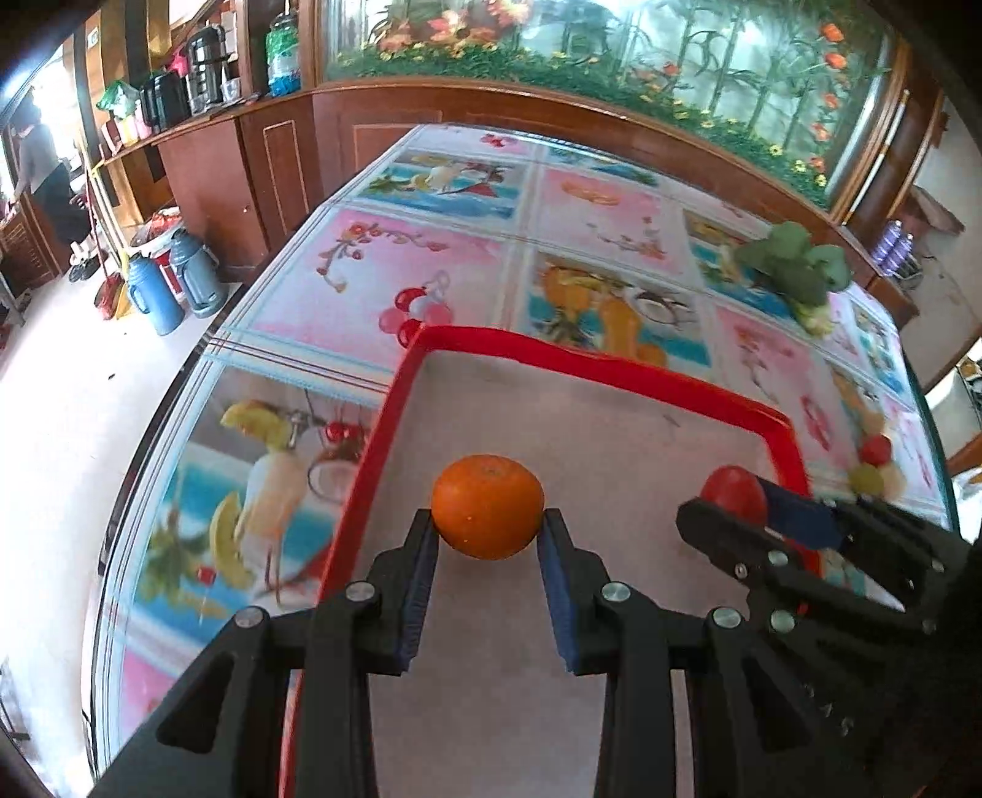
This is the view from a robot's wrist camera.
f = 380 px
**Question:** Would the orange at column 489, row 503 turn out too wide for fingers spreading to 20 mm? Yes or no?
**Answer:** yes

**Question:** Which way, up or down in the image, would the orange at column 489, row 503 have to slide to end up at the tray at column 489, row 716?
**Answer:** down

